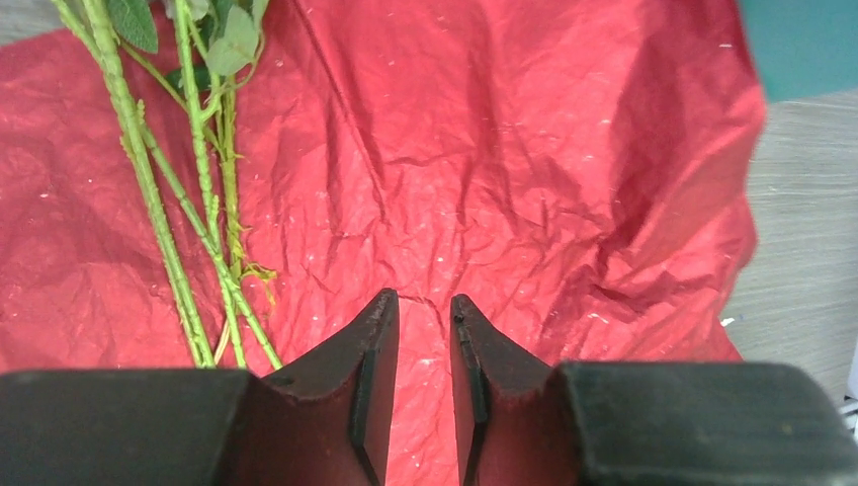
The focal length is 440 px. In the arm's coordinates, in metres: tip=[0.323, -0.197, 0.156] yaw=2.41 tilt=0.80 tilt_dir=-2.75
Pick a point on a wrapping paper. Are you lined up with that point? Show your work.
Wrapping paper: at (496, 146)
Where the gripper would land if lowered straight down: (335, 241)
Offset right in the image ≈ 0.114 m
Offset up in the image ≈ 0.060 m
Image right, in the arm's axes = (cos(yaw), sin(yaw)) = (cos(2.41), sin(2.41)) = (-0.744, 0.668)
Image up, in the arm's axes = (-sin(yaw), cos(yaw)) = (-0.668, -0.744)
Move = offset right · image right + offset up · image up = 0.114 · (-0.744, 0.668) + 0.060 · (-0.668, -0.744) = (-0.125, 0.032) m
New position = tip + move = (0.323, -0.197) + (-0.125, 0.032) = (0.198, -0.165) m
Distance to move = √((-0.125)² + 0.032²) = 0.129 m
Lined up (within 0.02 m)? 0.129 ≥ 0.02, so no
